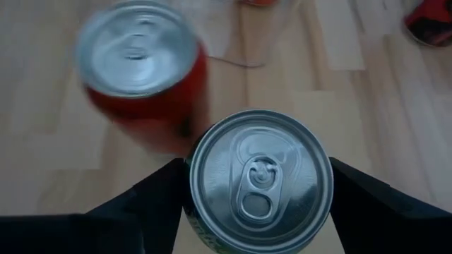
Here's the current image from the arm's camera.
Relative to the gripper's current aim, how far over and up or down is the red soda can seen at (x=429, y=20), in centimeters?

Right by 20.7 centimeters / up by 7.9 centimeters

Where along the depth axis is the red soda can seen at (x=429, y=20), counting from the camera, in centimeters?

Approximately 24.9 centimeters

